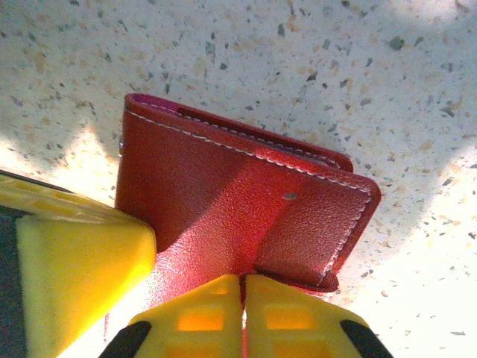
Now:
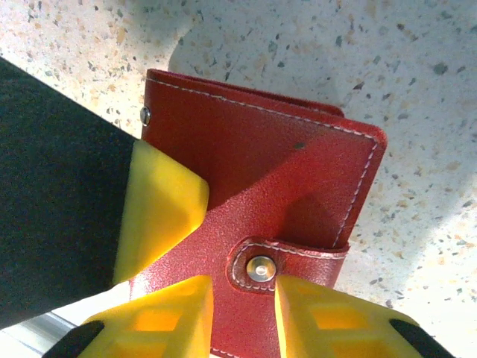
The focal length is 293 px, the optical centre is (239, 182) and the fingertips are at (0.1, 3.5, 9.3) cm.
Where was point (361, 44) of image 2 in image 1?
[306, 29]
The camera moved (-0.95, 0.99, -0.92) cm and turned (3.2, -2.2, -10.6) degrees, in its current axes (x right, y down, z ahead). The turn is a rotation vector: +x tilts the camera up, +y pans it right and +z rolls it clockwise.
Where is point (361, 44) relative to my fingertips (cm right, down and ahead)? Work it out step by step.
Match in image 1: (306, 29)
Lens distortion: small
With the camera's turn undone = (306, 29) rotated by (-3.2, 2.2, 10.6) degrees = (341, 63)
Parallax in x = 341 - 361 = -20 px
Pixels from centre = 341 - 239 = 102 px
Depth = (focal length * move right - pixels from centre * move ahead) / parallax = (293 * (-0.95) - 102 * (-0.92)) / (-20) = (-278.35 - (-93.84)) / (-20) = -184.51 / (-20) = 9.2 cm
Right of the camera = (x - centre x) * depth / focal length = (361 - 239) * 9.2 / 293 = 3.8 cm
Down from the camera = (y - centre y) * depth / focal length = (44 - 182) * 9.2 / 293 = -4.3 cm
From the fingertips = (right, down, depth) - fingertips = (3.8, -4.3, 9.2) - (0.1, 3.5, 9.3) = (3.7, -7.8, -0.1) cm
Would the fingertips close on that exact spot? no
